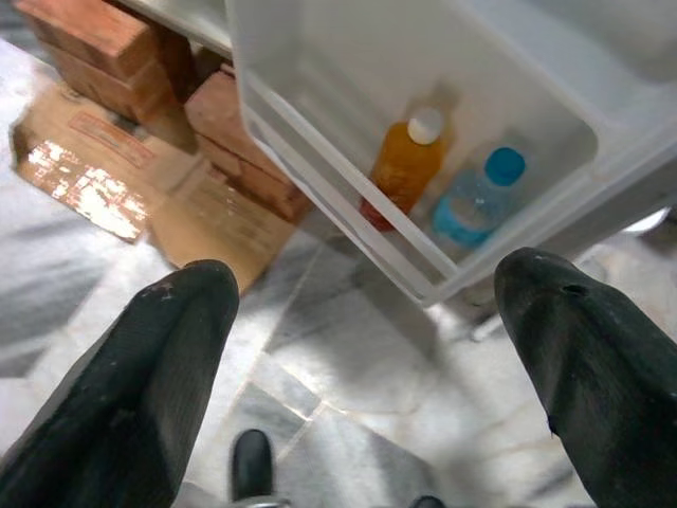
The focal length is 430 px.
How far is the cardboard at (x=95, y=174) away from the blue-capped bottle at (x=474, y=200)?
73.4 cm
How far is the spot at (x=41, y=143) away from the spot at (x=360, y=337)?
71.9 cm
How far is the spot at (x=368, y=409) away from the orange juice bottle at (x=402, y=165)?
45.7 cm
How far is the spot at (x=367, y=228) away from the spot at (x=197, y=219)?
41.8 cm
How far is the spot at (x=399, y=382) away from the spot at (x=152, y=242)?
51.2 cm
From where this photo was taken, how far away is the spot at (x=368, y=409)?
72.9 cm
